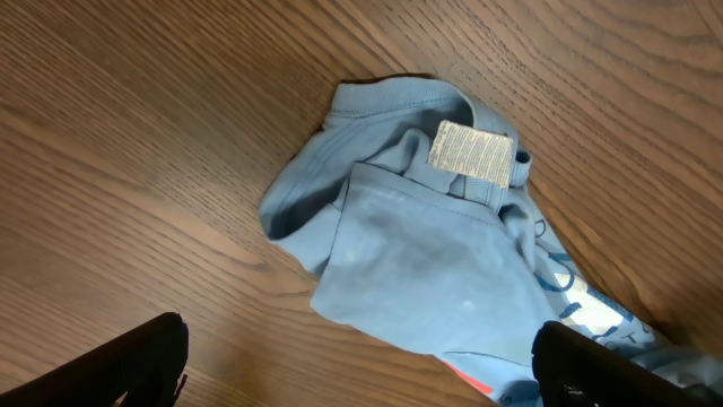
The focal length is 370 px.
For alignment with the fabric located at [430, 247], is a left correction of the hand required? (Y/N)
N

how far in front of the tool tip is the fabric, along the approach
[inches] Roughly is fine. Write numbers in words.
five inches

